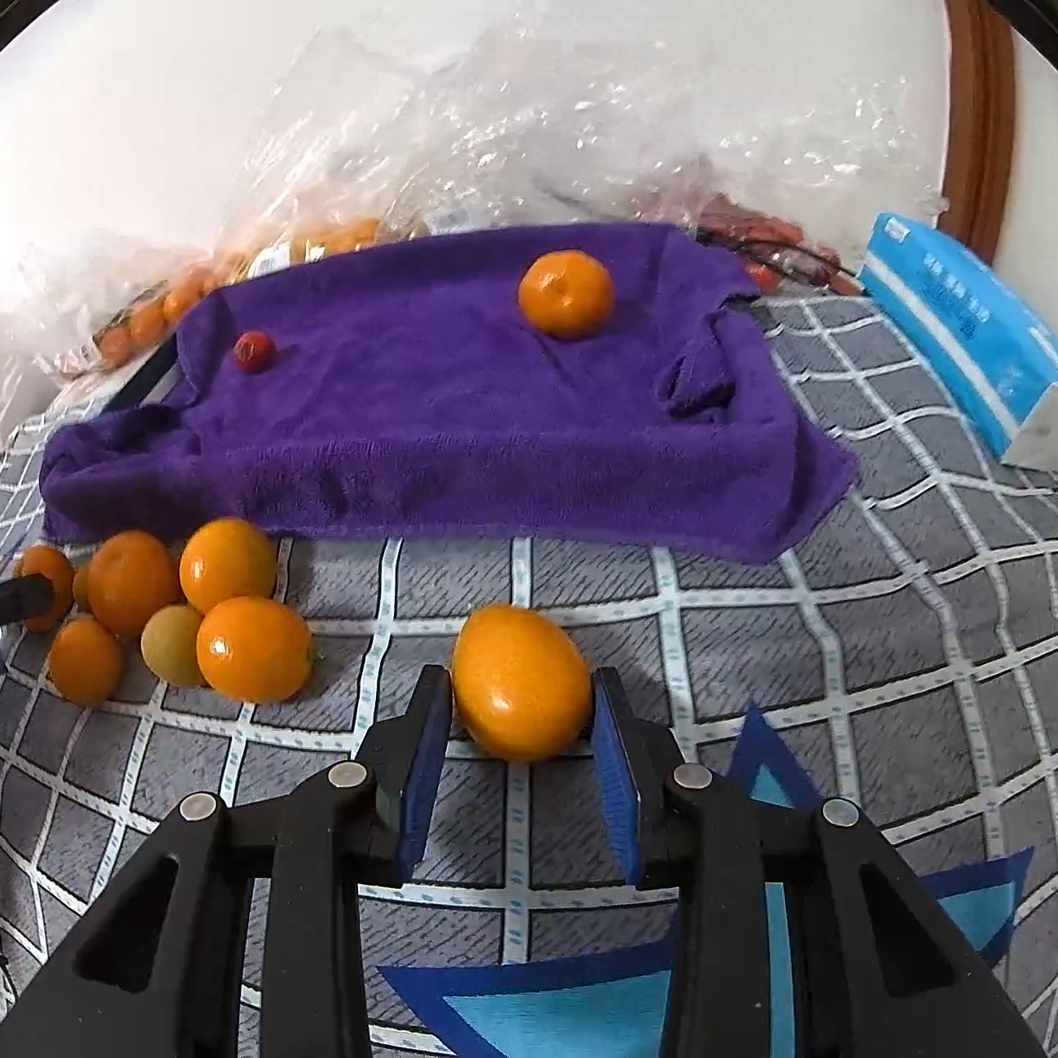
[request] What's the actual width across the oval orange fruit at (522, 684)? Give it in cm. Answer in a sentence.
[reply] Measured across, the oval orange fruit at (522, 684) comes to 3.0 cm.
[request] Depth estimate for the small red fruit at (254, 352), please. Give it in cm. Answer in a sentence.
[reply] The z-distance from the camera to the small red fruit at (254, 352) is 23.5 cm.
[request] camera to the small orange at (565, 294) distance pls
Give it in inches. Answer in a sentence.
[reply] Along the camera's viewing axis, the small orange at (565, 294) is 7.7 in out.
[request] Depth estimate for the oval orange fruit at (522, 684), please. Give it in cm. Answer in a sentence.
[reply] From the viewpoint of this photo, the oval orange fruit at (522, 684) is 10.1 cm away.
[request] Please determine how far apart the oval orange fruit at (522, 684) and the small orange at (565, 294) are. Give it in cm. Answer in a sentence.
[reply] The distance of the oval orange fruit at (522, 684) from the small orange at (565, 294) is about 17.0 cm.
